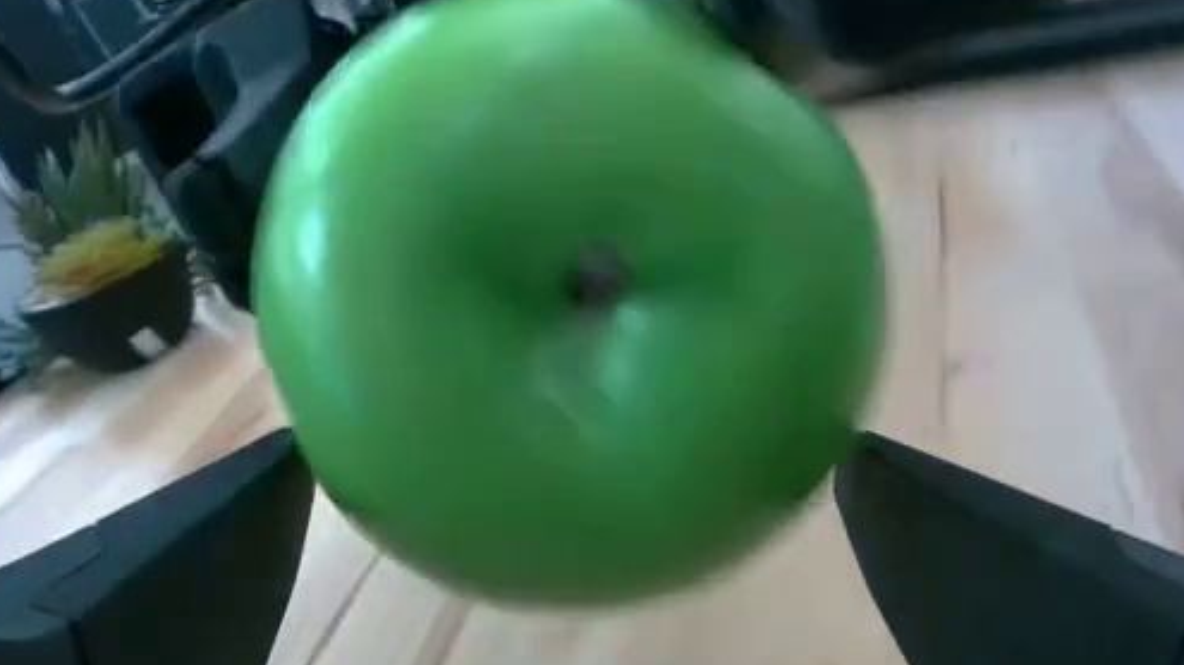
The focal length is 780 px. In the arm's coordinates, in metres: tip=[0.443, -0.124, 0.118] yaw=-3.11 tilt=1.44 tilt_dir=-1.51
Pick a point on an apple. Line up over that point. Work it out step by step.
Apple: pixel (575, 285)
Where the gripper would land: (580, 464)
Offset right in the image ~ 0.005 m
Offset up in the image ~ -0.009 m (measured parallel to the ground, though from here the point appears above the landing spot)
Image right, in the arm's axes = (cos(yaw), sin(yaw)) = (cos(-3.11), sin(-3.11)) = (-1.000, -0.032)
Image up, in the arm's axes = (-sin(yaw), cos(yaw)) = (0.032, -1.000)
Move = offset right * image right + offset up * image up = 0.005 * (-1.000, -0.032) + (-0.009) * (0.032, -1.000) = (-0.005, 0.009) m
New position = tip + move = (0.443, -0.124) + (-0.005, 0.009) = (0.438, -0.115) m
Length of the move = sqrt((-0.005)**2 + 0.009**2) = 0.010 m
Lined up to begin with (within 0.02 m)? 0.010 < 0.02, so yes
